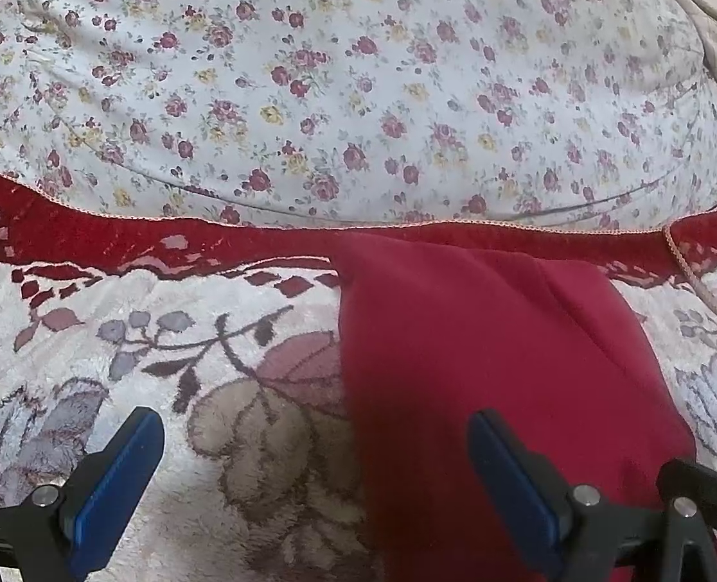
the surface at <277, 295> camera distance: 30 cm
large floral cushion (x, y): <335, 63>
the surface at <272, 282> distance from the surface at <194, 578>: 23 cm
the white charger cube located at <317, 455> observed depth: white charger cube not visible
